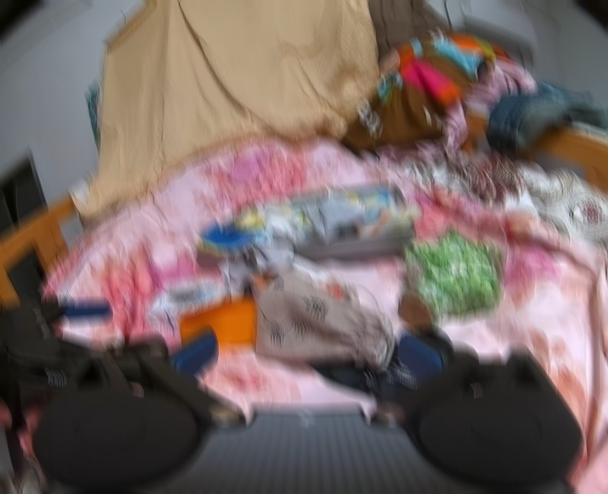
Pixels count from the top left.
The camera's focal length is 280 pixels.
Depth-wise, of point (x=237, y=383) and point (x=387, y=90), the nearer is point (x=237, y=383).
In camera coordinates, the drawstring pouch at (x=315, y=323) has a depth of 25.4 cm.
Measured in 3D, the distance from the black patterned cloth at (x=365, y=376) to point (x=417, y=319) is 8.5 cm.
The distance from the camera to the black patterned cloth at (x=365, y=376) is 23.7 cm.
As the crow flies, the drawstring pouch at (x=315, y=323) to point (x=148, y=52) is 135.1 cm.
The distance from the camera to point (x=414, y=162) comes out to 63.7 cm.
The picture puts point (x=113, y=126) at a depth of 88.2 cm.
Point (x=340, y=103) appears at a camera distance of 80.3 cm.
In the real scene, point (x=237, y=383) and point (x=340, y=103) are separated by 86.1 cm, point to point.
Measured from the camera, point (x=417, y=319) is 27.4 cm away.
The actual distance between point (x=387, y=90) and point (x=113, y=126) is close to 108.2 cm.
